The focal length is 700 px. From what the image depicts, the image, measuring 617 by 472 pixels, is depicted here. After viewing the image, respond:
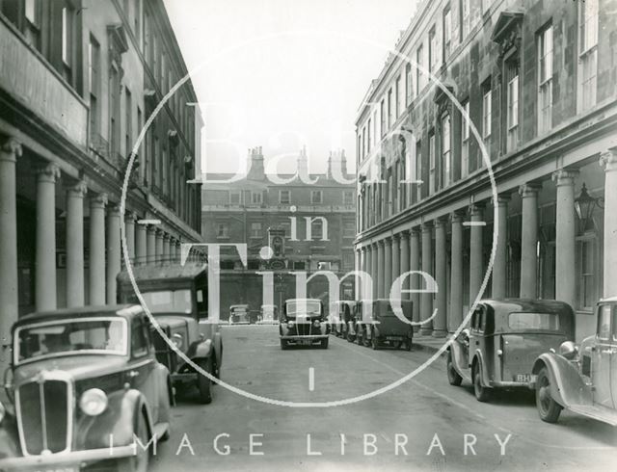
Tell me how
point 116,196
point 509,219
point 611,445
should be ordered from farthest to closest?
1. point 509,219
2. point 116,196
3. point 611,445

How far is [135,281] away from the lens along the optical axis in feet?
42.3

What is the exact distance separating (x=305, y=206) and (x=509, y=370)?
47.0 metres

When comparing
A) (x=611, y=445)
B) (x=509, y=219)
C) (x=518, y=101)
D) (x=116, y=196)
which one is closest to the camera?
(x=611, y=445)

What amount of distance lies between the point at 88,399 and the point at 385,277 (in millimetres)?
31341

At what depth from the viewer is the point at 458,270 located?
24.7m

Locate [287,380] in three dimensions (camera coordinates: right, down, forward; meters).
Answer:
(-0.41, 2.90, 14.06)

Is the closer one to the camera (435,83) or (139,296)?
(139,296)

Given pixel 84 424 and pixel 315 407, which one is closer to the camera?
pixel 84 424

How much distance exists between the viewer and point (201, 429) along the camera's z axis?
909 cm

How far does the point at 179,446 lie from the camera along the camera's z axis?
784 centimetres

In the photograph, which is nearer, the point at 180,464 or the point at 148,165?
the point at 180,464

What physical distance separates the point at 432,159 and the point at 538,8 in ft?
36.9

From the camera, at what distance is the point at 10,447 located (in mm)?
5930

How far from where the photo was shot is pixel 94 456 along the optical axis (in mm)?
5953

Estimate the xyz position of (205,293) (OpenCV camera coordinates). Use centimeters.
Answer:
(-194, 109, 1331)

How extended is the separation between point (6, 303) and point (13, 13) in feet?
15.0

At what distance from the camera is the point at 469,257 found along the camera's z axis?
102 feet

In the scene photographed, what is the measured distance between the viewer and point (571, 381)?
30.7 feet

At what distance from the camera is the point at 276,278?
54.7 meters

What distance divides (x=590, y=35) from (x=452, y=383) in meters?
7.98

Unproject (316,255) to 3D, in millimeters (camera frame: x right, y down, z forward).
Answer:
(669, 1612, 57344)

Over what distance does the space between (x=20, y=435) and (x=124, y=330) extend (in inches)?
59.2
